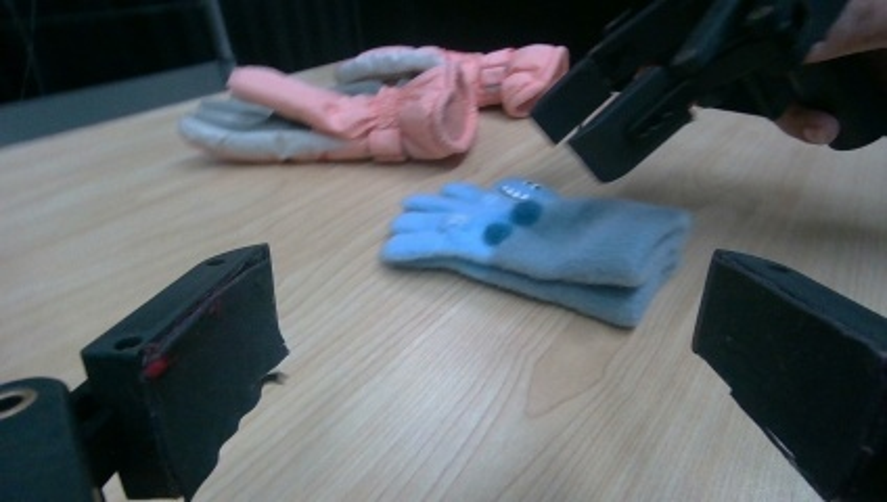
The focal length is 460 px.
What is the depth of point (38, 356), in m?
0.18
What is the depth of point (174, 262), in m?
0.23
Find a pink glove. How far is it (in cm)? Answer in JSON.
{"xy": [415, 120], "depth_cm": 28.8}
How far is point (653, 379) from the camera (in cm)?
16.4
